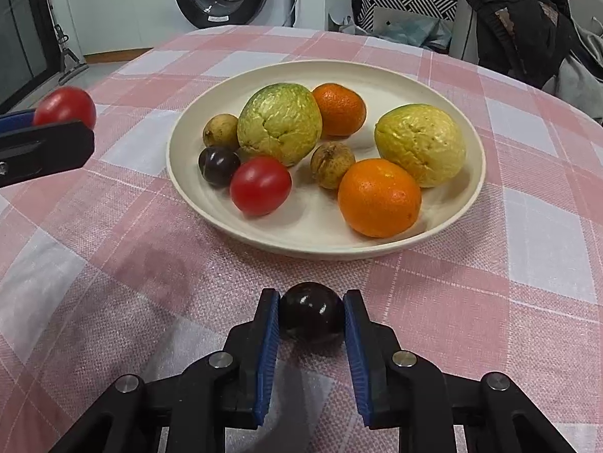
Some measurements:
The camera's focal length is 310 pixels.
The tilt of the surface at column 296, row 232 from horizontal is 1 degree.
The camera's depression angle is 51 degrees.
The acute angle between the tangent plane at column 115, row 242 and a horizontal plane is 0 degrees.
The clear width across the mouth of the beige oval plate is 189 millimeters.
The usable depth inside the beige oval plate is 24 millimeters.
